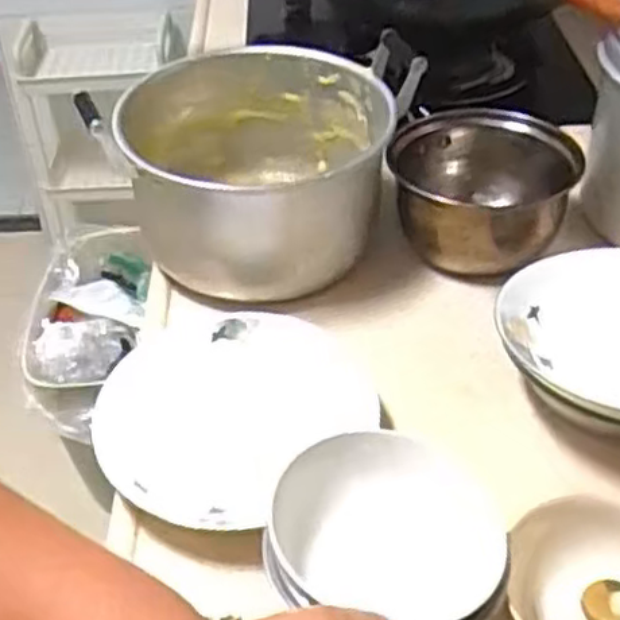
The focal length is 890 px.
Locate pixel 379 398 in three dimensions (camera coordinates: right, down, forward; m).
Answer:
(0.053, 0.067, 0.686)

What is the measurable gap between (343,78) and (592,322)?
12.85 inches

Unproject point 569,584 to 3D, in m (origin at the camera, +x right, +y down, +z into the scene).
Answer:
(0.154, 0.163, 0.545)

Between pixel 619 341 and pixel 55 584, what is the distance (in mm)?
489

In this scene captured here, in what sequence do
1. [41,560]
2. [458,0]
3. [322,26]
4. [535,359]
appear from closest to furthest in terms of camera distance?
[41,560], [535,359], [458,0], [322,26]

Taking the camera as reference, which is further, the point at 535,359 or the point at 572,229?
the point at 572,229

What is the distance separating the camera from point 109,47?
6.739 ft

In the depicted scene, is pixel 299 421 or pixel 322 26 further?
pixel 322 26

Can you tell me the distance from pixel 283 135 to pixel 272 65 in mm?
74

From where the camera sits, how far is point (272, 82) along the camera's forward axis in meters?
0.859

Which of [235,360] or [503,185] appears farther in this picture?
[503,185]

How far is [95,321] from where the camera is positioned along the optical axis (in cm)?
99.3

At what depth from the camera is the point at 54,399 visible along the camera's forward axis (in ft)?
2.967

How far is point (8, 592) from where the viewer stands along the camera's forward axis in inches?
13.23

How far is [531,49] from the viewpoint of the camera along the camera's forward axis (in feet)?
3.492

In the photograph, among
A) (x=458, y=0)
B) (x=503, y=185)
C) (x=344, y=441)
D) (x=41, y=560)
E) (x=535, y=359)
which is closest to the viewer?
(x=41, y=560)

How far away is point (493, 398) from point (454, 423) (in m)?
0.041

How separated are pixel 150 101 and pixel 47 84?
3.584 feet

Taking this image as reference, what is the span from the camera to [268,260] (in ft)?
2.379

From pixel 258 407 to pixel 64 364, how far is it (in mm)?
332

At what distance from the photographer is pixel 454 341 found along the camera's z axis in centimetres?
73.5

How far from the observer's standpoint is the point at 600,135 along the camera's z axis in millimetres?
835

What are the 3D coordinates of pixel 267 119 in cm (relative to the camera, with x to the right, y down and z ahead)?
(-4.3, -19.3, 88.7)
